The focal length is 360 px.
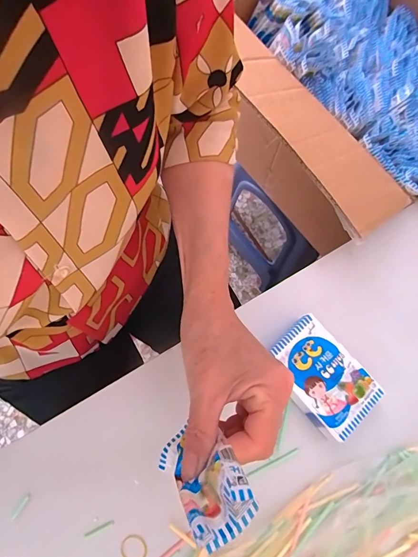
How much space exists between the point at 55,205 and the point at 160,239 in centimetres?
23.3

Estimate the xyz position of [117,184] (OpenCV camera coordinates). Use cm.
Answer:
(-6.3, -6.5, 24.5)

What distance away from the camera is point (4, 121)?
185 millimetres

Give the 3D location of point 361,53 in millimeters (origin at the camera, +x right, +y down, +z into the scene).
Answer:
(221, -328, 516)

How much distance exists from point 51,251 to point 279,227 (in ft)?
3.15

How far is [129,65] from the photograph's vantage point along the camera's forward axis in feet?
0.64

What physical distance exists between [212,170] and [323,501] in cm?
32.3

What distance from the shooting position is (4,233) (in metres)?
0.22

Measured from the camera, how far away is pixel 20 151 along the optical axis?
0.645 feet

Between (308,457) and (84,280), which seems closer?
(84,280)

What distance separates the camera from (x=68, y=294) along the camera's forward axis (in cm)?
28.1

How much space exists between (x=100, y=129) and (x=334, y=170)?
26.5 cm

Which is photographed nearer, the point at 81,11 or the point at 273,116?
the point at 81,11

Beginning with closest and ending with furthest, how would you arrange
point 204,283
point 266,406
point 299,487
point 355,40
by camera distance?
1. point 266,406
2. point 204,283
3. point 299,487
4. point 355,40

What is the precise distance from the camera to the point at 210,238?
284 millimetres

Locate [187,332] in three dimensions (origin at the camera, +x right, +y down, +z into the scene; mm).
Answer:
(-15, 37, 248)

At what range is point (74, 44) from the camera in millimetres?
179

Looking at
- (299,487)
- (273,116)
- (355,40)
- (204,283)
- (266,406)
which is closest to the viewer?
(266,406)

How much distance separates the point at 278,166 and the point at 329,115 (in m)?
0.17

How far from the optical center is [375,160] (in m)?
0.44

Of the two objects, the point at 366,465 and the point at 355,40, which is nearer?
the point at 366,465

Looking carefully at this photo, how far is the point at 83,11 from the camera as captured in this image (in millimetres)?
171

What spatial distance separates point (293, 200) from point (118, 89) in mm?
480
